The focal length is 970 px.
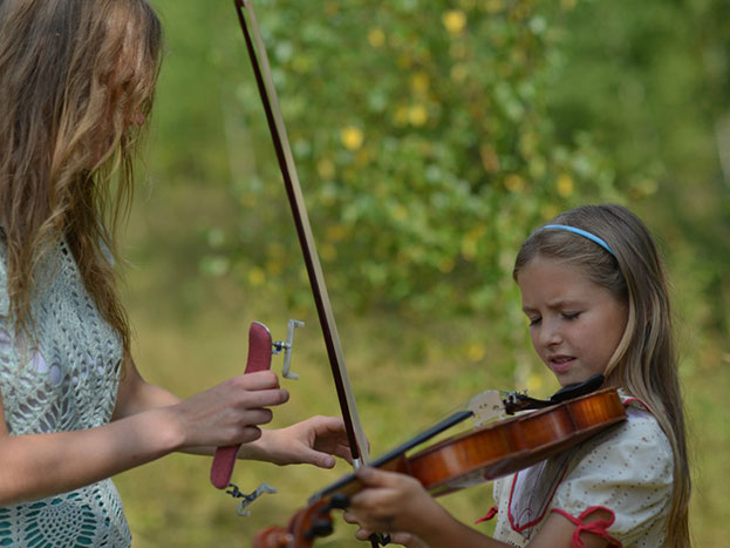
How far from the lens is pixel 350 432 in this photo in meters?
2.01

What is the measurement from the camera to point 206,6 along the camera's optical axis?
16.9 metres

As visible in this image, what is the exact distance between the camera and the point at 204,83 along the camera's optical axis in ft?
59.6

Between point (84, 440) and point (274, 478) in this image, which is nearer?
point (84, 440)

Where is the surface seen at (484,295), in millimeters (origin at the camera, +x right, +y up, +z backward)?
(569, -100, -4588)

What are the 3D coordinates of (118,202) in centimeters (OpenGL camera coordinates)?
(-57, 17, -225)

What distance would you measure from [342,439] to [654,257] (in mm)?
847

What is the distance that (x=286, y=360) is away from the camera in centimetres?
198

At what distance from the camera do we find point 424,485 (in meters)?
1.64

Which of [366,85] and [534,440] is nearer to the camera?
[534,440]

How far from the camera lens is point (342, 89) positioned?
496cm

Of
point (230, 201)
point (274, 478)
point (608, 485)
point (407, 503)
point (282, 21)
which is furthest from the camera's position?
point (230, 201)

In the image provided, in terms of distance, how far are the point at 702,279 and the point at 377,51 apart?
2856mm

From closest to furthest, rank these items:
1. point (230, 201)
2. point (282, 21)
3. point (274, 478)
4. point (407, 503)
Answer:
point (407, 503) < point (282, 21) < point (274, 478) < point (230, 201)

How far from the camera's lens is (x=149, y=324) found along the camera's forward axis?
385 inches

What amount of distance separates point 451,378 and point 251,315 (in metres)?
3.21

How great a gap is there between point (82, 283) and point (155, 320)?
8.01m

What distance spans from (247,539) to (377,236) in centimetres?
179

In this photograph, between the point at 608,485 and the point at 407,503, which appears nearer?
the point at 407,503

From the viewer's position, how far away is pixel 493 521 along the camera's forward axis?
4.12 m

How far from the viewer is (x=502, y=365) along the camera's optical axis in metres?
4.66

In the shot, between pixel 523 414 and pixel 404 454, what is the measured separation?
38 centimetres

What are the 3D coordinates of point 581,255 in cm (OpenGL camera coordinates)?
(48, 4, -213)
